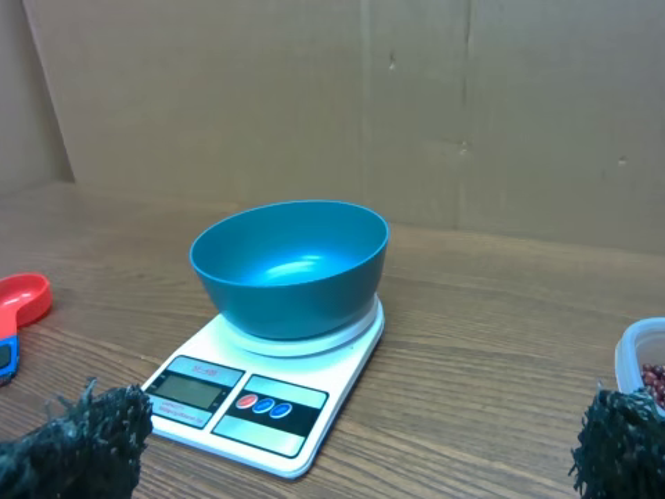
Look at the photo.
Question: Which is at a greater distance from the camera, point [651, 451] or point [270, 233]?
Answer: point [270, 233]

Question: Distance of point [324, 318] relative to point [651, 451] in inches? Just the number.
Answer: 11.1

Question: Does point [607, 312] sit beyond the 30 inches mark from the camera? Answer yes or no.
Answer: no

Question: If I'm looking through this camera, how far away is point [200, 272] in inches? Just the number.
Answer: 13.7

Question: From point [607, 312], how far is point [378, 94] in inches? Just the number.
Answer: 15.5

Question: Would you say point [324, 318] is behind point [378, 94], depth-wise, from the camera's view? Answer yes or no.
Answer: no

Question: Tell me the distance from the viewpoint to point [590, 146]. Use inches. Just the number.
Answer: 20.3

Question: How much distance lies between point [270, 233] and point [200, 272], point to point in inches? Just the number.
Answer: 5.1

